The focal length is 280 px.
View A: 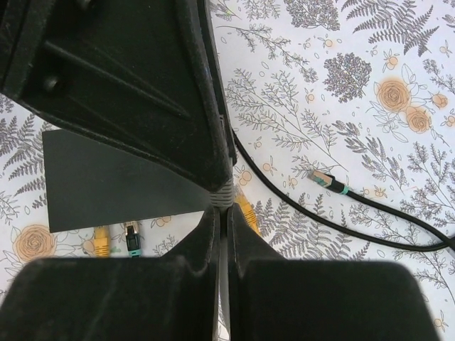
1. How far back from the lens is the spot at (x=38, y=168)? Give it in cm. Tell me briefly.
Depth: 29.1 cm.
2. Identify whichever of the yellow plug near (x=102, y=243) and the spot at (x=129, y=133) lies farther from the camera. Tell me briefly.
The yellow plug near (x=102, y=243), it's more distant.
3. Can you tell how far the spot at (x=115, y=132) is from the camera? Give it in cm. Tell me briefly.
10.3 cm, roughly.
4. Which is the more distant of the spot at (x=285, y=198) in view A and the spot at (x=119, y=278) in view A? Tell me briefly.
The spot at (x=285, y=198) in view A is deeper.
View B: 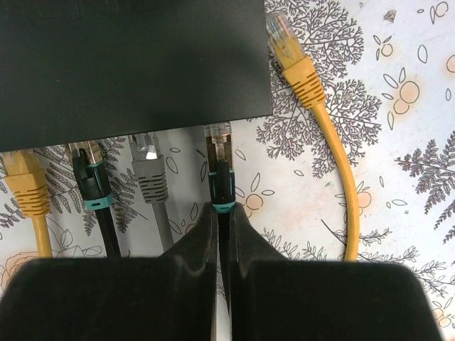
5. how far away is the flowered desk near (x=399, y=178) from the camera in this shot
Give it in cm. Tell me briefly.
15.2 cm.
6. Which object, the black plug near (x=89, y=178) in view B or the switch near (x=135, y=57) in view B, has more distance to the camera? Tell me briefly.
The black plug, by depth.
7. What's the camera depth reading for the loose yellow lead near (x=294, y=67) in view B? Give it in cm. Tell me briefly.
Approximately 12.1 cm.
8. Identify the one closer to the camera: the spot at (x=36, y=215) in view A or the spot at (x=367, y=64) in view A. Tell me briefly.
The spot at (x=36, y=215) in view A, by the look of it.
